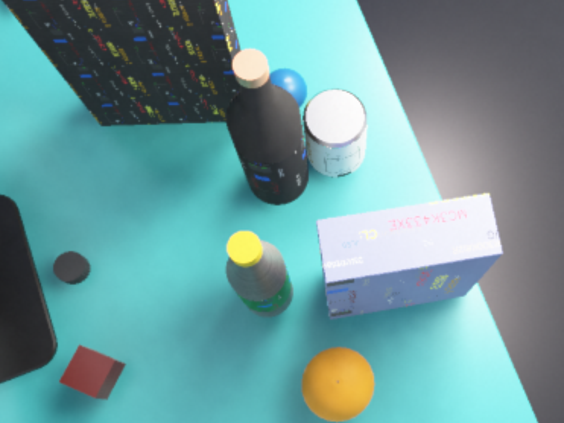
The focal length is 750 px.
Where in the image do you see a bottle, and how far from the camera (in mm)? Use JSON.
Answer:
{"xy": [259, 274], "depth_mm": 747}

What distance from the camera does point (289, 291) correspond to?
2.847 feet

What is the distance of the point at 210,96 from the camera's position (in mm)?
913

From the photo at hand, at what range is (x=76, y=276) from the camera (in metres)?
0.924

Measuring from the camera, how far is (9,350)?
91.6cm

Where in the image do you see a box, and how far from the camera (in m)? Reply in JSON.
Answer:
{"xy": [128, 23], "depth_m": 0.757}

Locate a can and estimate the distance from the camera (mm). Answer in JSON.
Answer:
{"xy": [335, 131], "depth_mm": 854}
